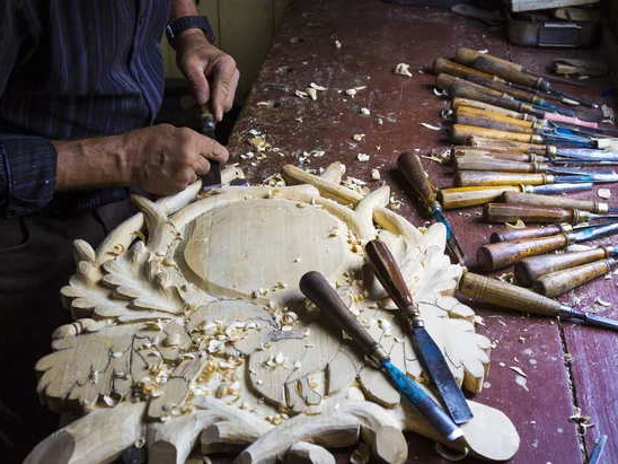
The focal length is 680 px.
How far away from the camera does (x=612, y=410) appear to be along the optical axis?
1.09 meters

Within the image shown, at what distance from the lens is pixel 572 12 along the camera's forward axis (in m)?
2.47

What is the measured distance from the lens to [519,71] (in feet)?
7.13

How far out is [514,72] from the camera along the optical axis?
2.16 m

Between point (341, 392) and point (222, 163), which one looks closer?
point (341, 392)

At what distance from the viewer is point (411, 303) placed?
45.7 inches

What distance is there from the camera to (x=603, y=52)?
7.83 feet

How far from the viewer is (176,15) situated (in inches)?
78.5

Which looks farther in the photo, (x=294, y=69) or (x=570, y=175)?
(x=294, y=69)

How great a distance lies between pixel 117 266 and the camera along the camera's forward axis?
1.24m

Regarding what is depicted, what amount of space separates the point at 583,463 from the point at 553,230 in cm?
59

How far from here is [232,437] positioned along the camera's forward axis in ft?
3.27

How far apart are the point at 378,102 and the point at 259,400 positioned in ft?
4.04

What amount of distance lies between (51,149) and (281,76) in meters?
1.04

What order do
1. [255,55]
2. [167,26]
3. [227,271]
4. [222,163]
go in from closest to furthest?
1. [227,271]
2. [222,163]
3. [167,26]
4. [255,55]

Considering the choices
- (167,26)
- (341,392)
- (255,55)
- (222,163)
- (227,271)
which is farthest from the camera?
(255,55)

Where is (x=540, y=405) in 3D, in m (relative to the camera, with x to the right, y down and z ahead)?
(0.37, 0.28, 1.09)

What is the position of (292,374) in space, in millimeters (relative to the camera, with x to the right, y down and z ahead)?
(-26, 222, 1069)

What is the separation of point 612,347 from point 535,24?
1547 mm

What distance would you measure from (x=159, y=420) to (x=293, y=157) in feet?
2.96

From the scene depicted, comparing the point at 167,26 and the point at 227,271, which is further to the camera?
the point at 167,26

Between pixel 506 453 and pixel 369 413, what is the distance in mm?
205

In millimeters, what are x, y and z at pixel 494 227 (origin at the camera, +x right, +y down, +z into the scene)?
(414, -10, 1528)
